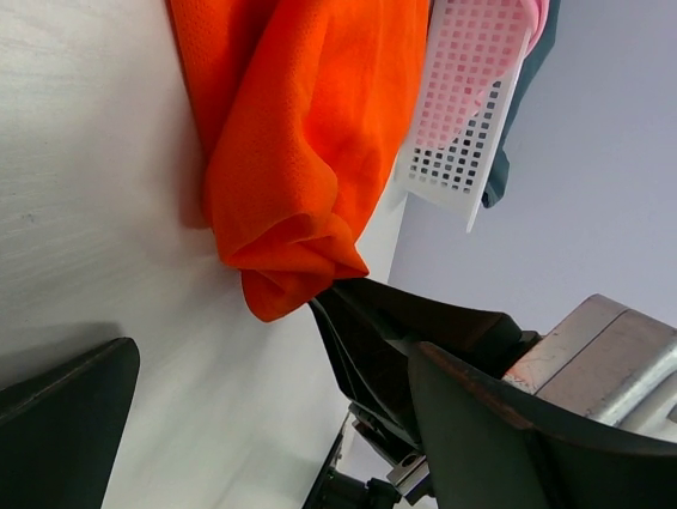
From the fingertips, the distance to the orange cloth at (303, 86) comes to 8.2 centimeters.
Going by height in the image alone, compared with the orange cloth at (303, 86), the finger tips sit lower.
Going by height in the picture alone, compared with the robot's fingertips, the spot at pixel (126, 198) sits higher.
